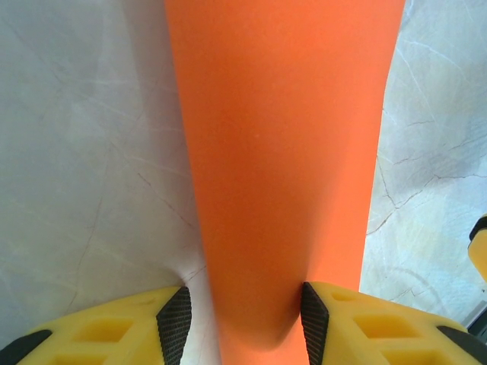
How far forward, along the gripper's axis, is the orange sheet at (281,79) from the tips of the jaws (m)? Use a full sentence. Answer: The axial distance from the jaws to the orange sheet at (281,79) is 0.011 meters.
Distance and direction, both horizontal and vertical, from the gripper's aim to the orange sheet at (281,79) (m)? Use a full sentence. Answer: The planar move that aligns the end effector with the orange sheet at (281,79) is 0.010 meters right and 0.063 meters up.
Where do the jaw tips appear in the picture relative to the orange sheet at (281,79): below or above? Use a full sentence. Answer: The jaw tips appear below the orange sheet at (281,79) in the picture.
